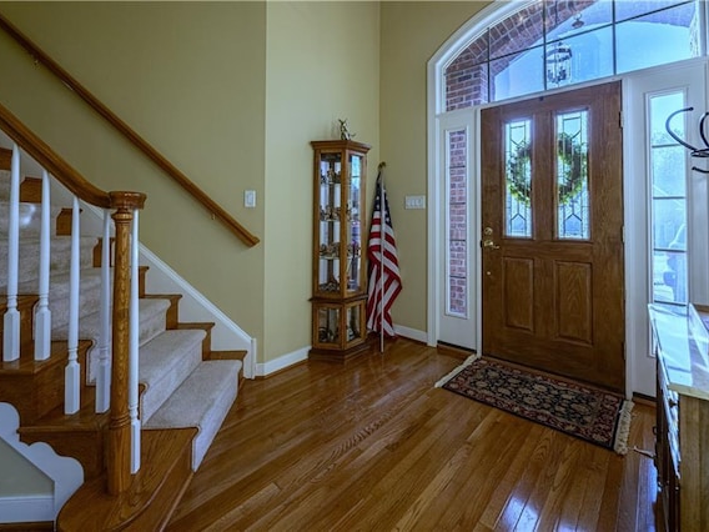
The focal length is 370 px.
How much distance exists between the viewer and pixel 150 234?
2661 mm

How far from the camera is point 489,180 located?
307cm

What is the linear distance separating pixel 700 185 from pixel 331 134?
2521 mm

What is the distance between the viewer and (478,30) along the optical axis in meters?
3.14

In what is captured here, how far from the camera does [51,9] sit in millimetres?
2661

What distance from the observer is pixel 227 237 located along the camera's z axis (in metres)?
2.66

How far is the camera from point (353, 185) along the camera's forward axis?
316 centimetres

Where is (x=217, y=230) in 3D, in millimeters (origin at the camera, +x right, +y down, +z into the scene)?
(-979, -255, 2656)

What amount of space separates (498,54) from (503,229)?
4.80ft

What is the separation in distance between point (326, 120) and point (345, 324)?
1.72 meters

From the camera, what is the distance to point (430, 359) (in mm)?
3130

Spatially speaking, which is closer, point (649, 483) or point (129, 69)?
point (649, 483)

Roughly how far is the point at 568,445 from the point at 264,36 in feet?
10.3

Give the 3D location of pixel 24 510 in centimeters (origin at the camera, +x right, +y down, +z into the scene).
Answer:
(-123, 91, 137)

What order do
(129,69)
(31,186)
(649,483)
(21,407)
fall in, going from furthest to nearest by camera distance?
(129,69), (31,186), (649,483), (21,407)

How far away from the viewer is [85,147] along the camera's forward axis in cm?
267

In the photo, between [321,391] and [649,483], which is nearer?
[649,483]

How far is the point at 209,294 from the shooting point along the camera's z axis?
8.82 ft

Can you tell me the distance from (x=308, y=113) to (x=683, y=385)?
2838mm

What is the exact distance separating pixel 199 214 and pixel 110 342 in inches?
56.5

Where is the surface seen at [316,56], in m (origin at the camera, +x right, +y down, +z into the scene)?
(-0.31, -1.71, 3.05)

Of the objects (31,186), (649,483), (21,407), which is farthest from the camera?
(31,186)
